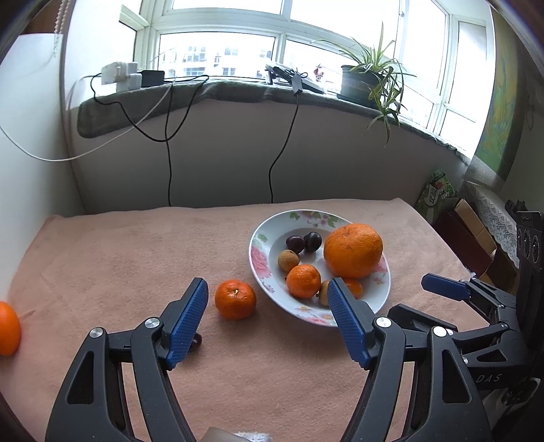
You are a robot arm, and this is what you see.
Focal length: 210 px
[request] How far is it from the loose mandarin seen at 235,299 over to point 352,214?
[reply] 28.8 centimetres.
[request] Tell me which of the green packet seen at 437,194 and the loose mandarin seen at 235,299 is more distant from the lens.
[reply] The green packet.
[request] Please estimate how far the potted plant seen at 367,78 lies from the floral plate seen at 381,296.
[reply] 53.1 centimetres.
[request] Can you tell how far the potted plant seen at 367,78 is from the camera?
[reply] 40.7 centimetres.
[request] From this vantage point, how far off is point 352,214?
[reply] 37.7 centimetres.
